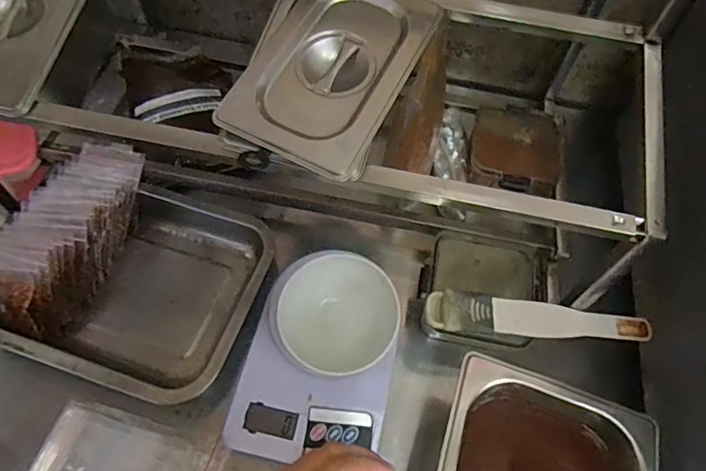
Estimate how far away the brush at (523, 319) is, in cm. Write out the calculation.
Opposite edges: (423, 309), (651, 338)
Real size parallel to the image plane ≈ 21.7 cm
Size in the image = √((651 − 423)² + (338 − 309)²) = 230 px
Focal length ≈ 510 px
Distance from the camera = focal length × real size ÷ size in the image = 510 × 21.7 ÷ 230 = 48.1 cm
